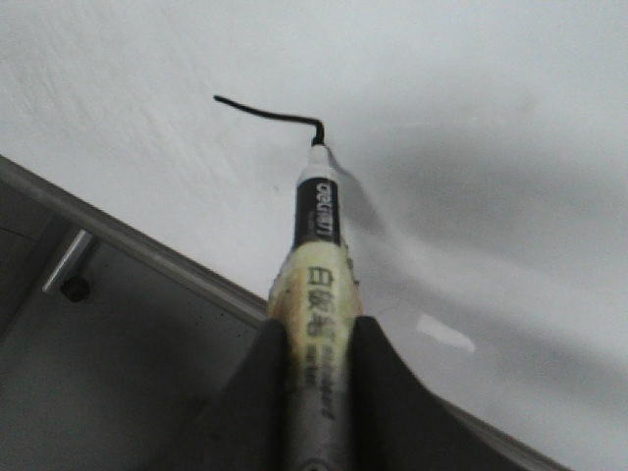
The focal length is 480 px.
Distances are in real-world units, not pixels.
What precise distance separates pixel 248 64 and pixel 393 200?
7.1 centimetres

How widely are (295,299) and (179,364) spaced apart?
1169mm

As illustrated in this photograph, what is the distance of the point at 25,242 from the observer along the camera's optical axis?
1274 mm

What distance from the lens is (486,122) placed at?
13.9cm

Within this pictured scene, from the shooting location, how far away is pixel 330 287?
11.6 cm

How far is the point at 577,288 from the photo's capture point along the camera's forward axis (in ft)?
0.495

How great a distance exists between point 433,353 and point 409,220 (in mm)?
62

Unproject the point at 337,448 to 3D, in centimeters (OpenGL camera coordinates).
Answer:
(0.3, -4.0, -8.8)

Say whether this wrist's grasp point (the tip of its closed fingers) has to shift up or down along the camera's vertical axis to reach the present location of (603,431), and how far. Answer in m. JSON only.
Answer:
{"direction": "down", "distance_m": 0.041}

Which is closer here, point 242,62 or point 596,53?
point 596,53

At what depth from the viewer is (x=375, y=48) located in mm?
145

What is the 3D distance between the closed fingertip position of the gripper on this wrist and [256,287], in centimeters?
12.4

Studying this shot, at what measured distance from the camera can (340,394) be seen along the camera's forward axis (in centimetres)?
9.6

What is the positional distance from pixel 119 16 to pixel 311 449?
0.586ft

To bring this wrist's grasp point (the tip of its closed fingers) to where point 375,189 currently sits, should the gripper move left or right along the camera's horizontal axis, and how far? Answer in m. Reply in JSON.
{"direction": "right", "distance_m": 0.020}

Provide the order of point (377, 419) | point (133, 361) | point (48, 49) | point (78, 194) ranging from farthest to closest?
point (133, 361) > point (78, 194) > point (48, 49) > point (377, 419)

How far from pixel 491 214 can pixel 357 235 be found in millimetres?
52

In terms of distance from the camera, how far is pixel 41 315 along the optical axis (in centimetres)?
133.6

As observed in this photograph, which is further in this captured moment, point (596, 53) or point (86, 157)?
point (86, 157)

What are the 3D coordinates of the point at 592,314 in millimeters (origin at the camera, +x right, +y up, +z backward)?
(86, -28, -153)

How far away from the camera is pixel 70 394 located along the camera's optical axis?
4.085ft

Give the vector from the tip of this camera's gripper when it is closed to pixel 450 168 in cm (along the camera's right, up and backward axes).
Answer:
(4.1, 5.0, -3.5)

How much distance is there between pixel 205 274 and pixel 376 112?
0.139m

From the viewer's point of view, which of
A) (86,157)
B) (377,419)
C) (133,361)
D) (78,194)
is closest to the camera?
(377,419)

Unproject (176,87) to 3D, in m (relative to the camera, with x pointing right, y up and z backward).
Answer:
(-0.058, 0.056, -0.197)

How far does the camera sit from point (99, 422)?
1201 millimetres

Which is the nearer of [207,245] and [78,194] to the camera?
[207,245]
